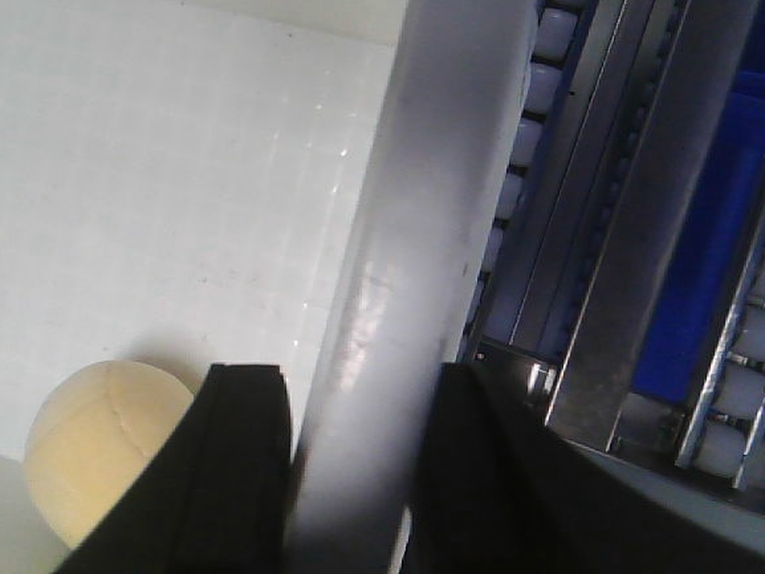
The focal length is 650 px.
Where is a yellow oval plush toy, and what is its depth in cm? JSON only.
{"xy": [108, 448], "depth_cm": 25.1}
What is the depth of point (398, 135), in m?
0.09
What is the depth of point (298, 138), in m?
0.31
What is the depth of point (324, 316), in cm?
26.8
